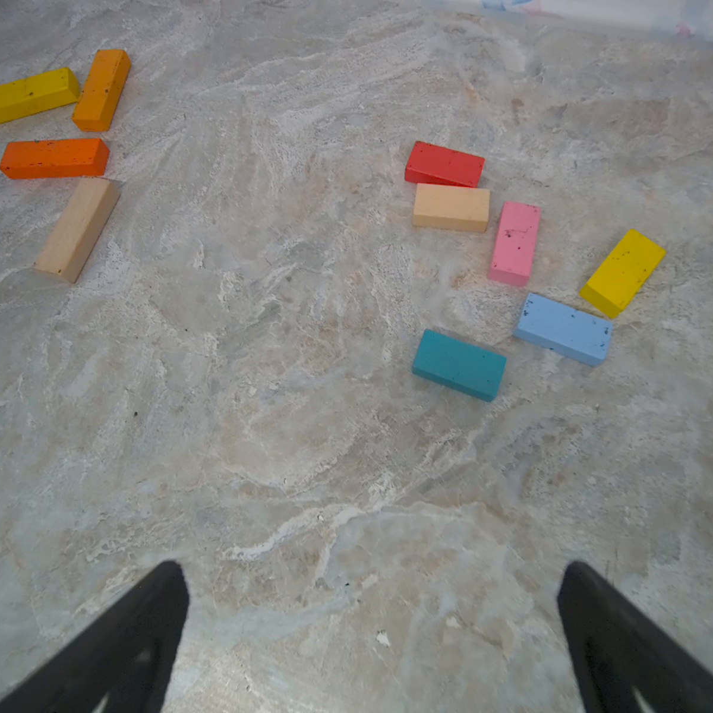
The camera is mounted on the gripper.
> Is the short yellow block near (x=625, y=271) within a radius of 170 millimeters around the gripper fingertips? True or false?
False.
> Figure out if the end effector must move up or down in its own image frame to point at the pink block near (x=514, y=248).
Up.
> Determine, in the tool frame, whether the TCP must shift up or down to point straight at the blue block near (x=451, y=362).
Down.
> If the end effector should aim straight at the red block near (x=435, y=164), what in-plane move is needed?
Right: 46 millimeters; up: 73 millimeters.
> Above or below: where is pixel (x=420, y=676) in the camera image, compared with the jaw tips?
Below.
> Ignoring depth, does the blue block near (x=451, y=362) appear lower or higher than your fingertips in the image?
Higher.
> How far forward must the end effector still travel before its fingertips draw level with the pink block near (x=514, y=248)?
About 247 millimeters.
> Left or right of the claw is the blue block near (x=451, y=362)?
Right.
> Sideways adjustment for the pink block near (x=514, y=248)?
Right: 103 millimeters.
